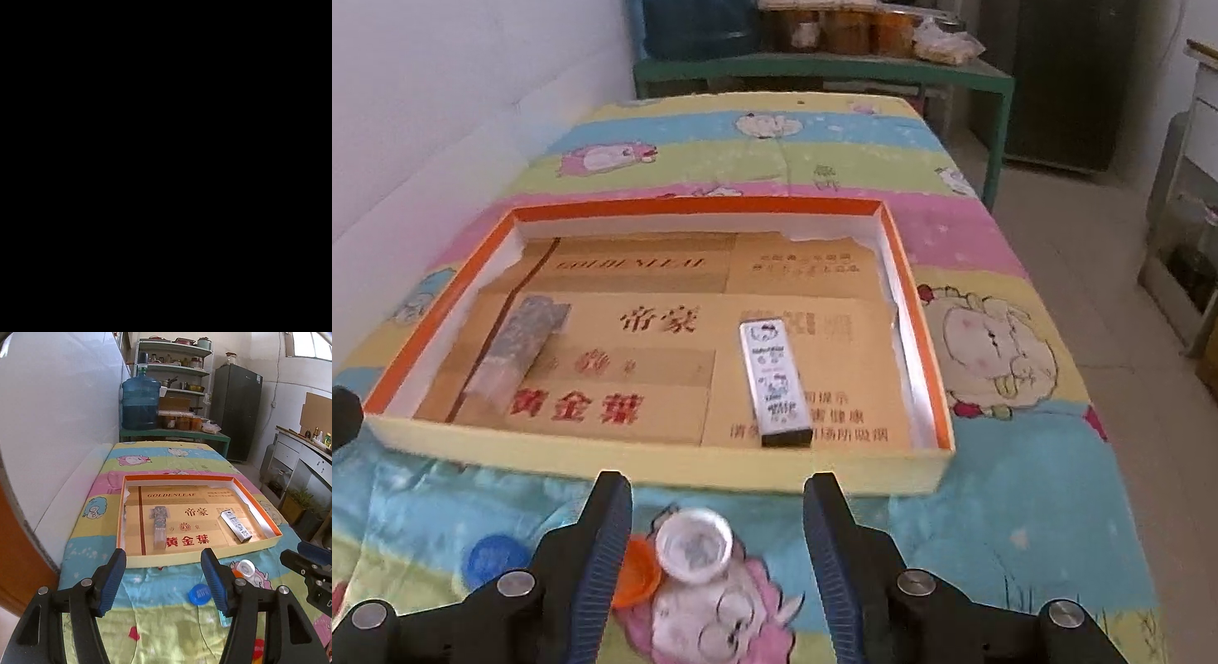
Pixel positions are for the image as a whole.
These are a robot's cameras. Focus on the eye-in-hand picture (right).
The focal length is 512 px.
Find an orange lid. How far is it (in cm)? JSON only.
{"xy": [639, 573], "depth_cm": 18.8}
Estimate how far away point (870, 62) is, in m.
0.877
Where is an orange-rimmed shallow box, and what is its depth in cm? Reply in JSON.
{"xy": [928, 366], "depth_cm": 23.6}
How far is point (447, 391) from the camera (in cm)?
28.0
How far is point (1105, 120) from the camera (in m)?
1.523
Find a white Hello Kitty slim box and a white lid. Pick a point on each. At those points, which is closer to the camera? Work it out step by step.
White Hello Kitty slim box: pixel (773, 383), depth: about 25.2 cm
White lid: pixel (693, 546), depth: about 20.4 cm
Comparison: 20.4 < 25.2
Answer: white lid
